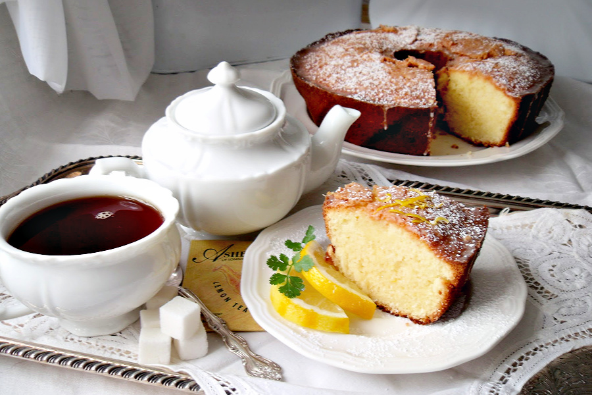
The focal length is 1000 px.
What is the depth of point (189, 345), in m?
0.62
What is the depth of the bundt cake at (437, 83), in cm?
90.8
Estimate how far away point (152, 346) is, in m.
0.61
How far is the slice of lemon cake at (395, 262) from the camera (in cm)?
66.0
